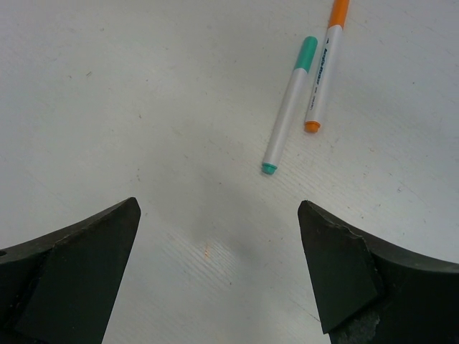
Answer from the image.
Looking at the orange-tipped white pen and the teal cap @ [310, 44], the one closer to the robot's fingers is the orange-tipped white pen.
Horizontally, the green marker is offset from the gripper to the right.
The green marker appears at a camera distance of 24.2 cm.
